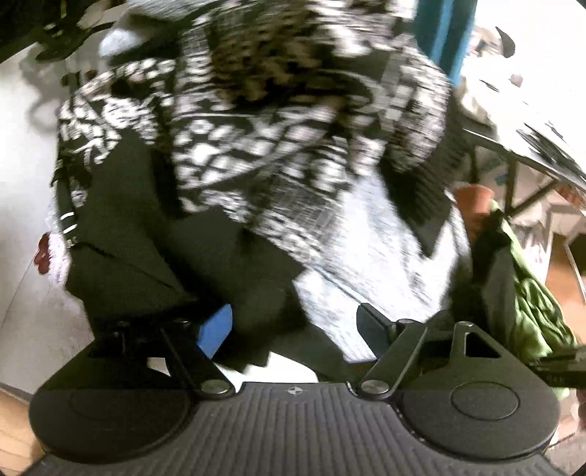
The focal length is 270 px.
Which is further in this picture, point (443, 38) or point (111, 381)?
point (443, 38)

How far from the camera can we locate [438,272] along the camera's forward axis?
263 mm

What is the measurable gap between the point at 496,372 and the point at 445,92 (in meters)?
0.209

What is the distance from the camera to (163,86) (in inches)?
5.51

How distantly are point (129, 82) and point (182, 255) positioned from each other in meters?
0.120

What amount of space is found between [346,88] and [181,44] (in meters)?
0.117

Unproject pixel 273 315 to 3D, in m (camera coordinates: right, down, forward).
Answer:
(-0.012, 0.045, 0.163)

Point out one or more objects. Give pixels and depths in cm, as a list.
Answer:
- black-and-white patterned garment (256, 128): 12.1 cm

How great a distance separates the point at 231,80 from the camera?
13.5 centimetres

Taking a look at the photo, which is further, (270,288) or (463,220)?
(463,220)

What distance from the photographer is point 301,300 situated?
0.186 m

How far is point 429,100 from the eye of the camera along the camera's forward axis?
0.154 meters

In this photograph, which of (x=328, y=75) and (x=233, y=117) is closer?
(x=328, y=75)

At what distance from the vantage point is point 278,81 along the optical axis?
0.122 metres

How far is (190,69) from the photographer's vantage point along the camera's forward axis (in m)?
0.131

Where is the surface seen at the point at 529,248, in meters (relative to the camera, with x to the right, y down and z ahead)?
(1.007, 0.028, 0.851)

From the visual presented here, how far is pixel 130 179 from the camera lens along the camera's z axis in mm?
131

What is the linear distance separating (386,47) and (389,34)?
0.172ft
